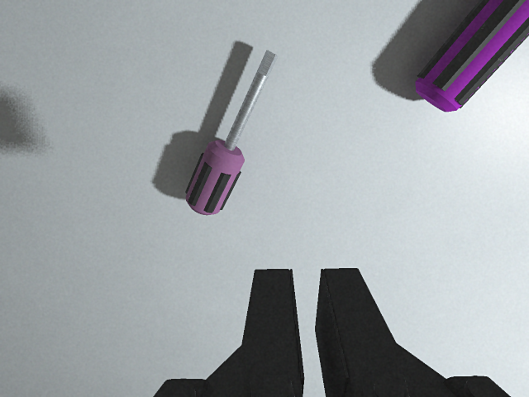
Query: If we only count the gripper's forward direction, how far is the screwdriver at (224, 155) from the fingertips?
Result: 3.3 inches
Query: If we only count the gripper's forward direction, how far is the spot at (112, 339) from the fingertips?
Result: 4.0 inches
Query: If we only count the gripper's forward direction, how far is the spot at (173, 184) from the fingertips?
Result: 4.1 inches
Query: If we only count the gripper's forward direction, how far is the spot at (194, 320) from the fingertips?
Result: 4.0 inches
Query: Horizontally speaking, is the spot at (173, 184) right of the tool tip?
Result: nope
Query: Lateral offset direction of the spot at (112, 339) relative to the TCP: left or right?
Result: left
